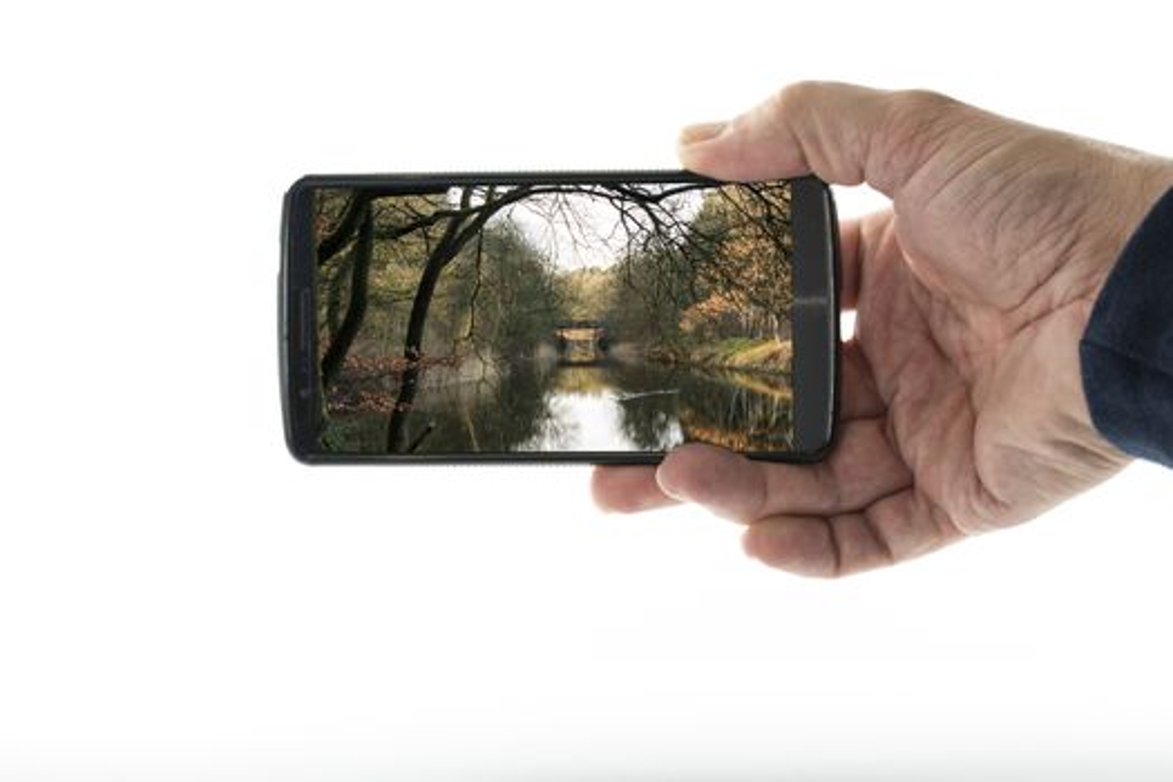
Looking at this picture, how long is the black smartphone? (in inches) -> 5.8 in
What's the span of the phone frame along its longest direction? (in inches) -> 5.8 in
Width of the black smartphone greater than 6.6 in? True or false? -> false
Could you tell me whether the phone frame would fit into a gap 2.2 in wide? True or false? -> false
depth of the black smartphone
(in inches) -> 20.8 in
